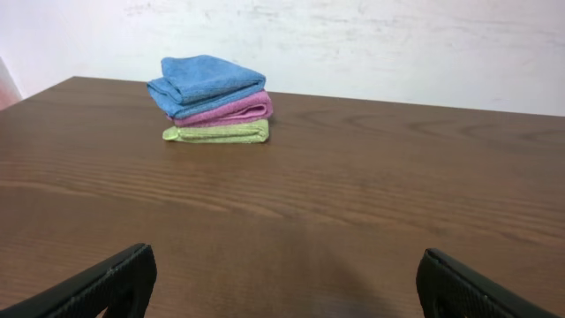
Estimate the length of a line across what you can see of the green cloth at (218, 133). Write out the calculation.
Actual size ≈ 15.4 cm
Edges: (163, 138), (267, 130)
Apparent size = √((267 − 163)² + (138 − 130)²) = 104 px
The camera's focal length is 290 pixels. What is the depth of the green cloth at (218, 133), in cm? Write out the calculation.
Distance = focal length × actual size / apparent size = 290 × 15.4 / 104 = 42.9 cm
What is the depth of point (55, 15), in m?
0.614
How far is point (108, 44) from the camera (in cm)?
63.4
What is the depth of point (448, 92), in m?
0.597
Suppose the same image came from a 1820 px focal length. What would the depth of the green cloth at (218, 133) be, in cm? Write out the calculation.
Distance = focal length × actual size / apparent size = 1820 × 15.4 / 104 = 269.5 cm
